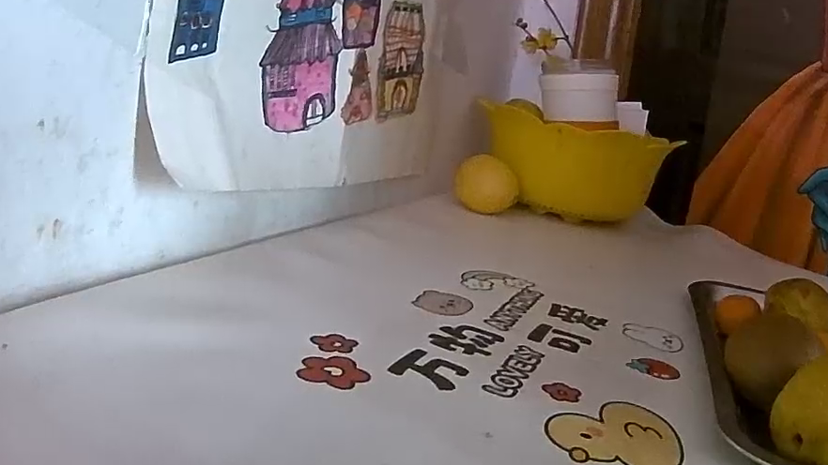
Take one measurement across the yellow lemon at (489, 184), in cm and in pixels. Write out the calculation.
Actual size ≈ 6.1 cm
Edge pixels: (453, 184), (517, 184)
Apparent size = 517 - 453 = 64 px
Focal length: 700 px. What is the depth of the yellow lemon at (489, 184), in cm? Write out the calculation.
Depth = focal length · actual size / apparent size = 700 · 6.1 / 64 = 66.7 cm
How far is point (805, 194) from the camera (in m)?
0.86
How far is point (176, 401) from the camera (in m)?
0.26
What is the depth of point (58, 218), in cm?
31.1
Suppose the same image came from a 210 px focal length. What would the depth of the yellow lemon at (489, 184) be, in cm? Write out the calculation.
Depth = focal length · actual size / apparent size = 210 · 6.1 / 64 = 20.0 cm
